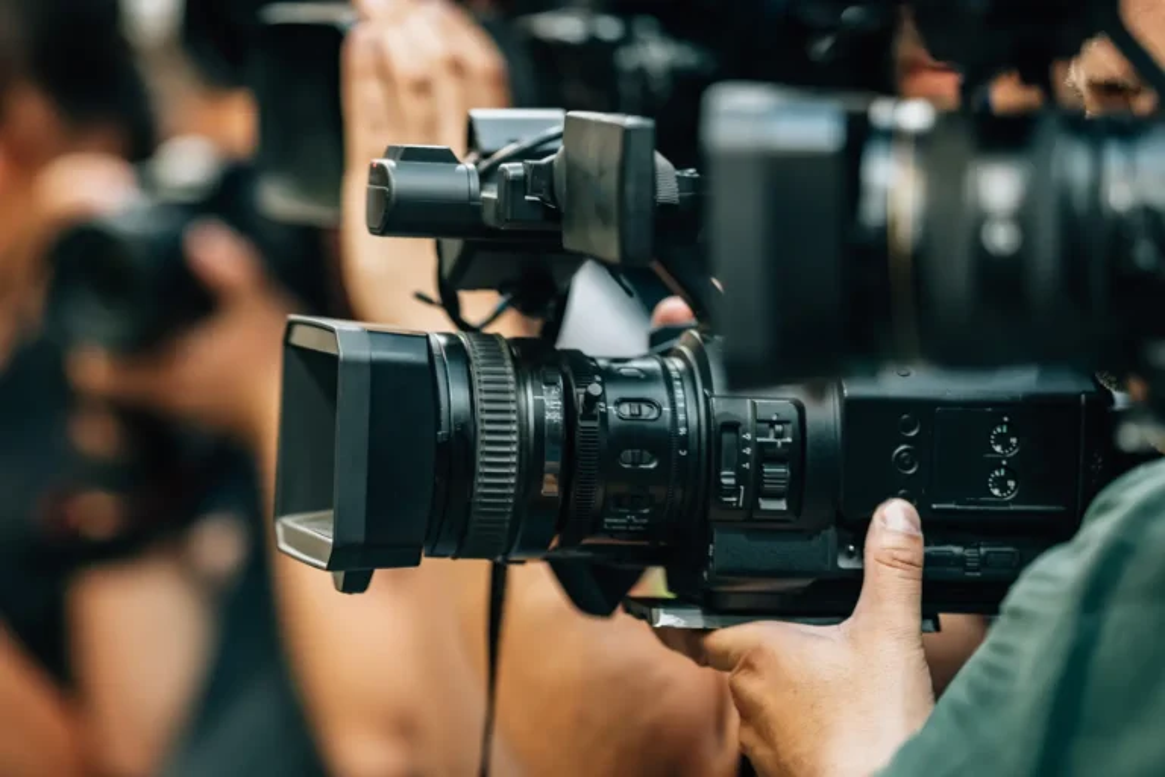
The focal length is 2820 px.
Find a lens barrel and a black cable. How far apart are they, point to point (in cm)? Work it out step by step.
Lens barrel: pixel (477, 448), depth ~ 108.2 cm
Black cable: pixel (518, 150), depth ~ 109.0 cm
Gap in the image plane ~ 11.6 cm
Depth gap = 109.0 - 108.2 = 0.8 cm
Total distance = sqrt(gap in the image plane**2 + depth gap**2) = sqrt(11.6**2 + 0.8**2) = 11.6 cm
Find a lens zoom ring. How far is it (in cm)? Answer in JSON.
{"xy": [492, 448], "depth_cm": 108.1}
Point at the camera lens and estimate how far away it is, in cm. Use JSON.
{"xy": [557, 449], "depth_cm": 109.1}
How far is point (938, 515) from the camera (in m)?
1.087
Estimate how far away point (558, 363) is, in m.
1.108
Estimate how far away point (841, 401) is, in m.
1.089
